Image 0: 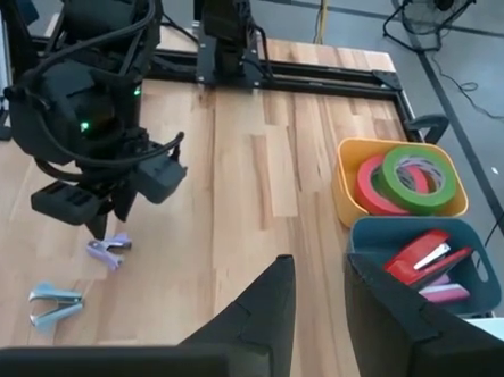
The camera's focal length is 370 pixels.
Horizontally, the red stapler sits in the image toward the right.
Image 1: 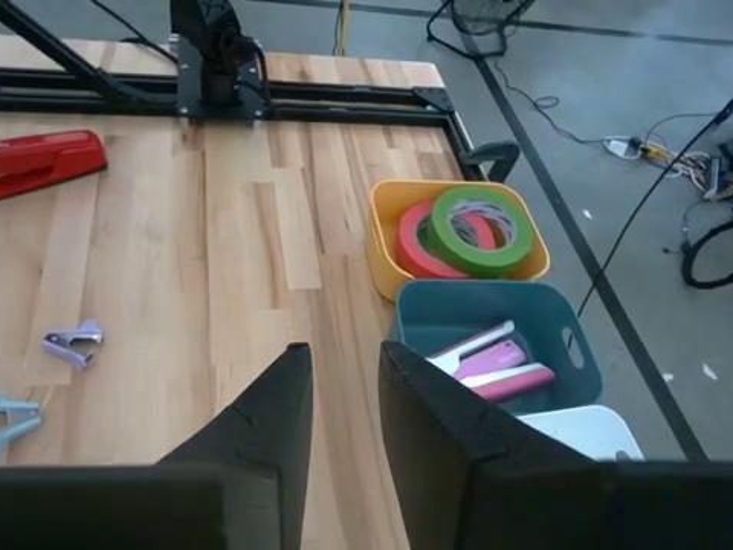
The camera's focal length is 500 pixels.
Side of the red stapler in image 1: left.
